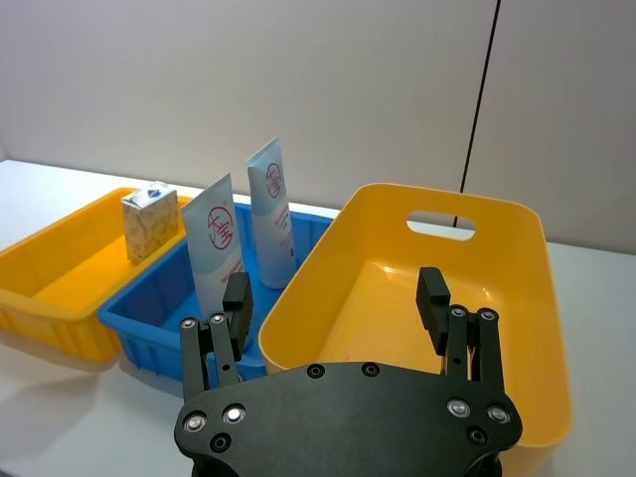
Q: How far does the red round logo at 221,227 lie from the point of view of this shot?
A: Looks like 330mm.
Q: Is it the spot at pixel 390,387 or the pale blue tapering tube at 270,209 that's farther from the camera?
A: The pale blue tapering tube at 270,209 is the more distant one.
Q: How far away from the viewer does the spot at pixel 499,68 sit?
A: About 453mm.
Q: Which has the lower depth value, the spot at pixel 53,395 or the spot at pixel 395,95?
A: Closer: the spot at pixel 53,395
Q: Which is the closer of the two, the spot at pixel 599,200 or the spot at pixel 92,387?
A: Going with the spot at pixel 92,387.
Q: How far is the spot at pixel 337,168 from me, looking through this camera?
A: I'd estimate 610mm.
